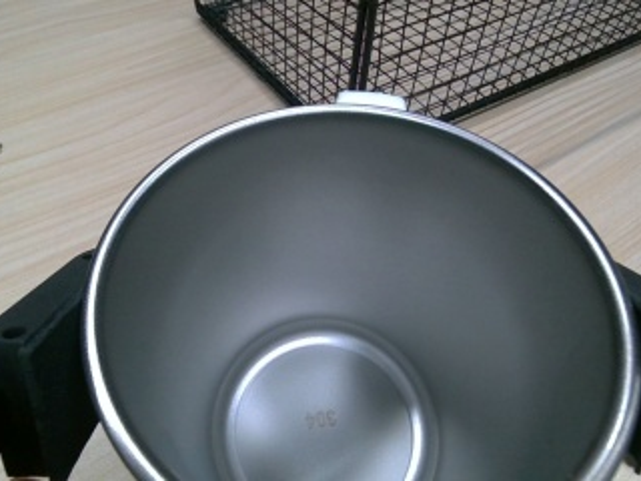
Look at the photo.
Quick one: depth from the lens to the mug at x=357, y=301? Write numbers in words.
one hundred six millimetres
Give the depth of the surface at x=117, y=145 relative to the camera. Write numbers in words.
two hundred thirty-seven millimetres
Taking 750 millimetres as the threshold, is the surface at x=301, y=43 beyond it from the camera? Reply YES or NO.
NO
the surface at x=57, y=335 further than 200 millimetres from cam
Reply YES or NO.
NO
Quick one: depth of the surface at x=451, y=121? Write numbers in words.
two hundred fifty-nine millimetres
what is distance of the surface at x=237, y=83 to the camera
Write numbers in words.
two hundred seventy-seven millimetres
